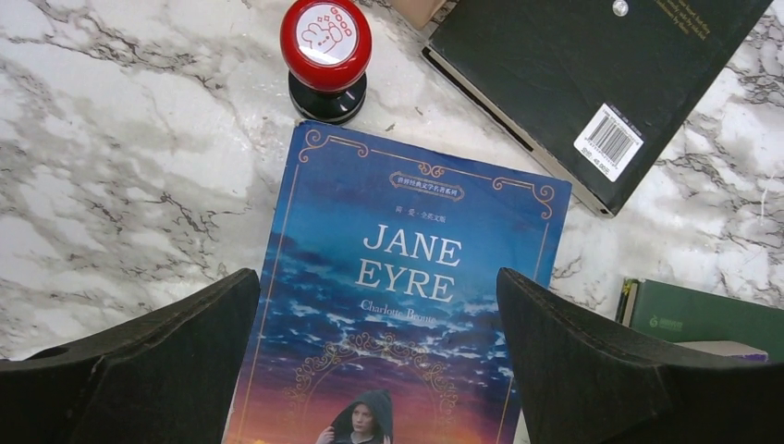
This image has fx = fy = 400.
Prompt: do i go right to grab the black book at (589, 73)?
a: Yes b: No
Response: a

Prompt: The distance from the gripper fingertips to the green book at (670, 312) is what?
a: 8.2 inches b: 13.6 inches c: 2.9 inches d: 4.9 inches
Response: a

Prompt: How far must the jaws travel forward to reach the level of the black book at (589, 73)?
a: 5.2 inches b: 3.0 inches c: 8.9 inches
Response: a

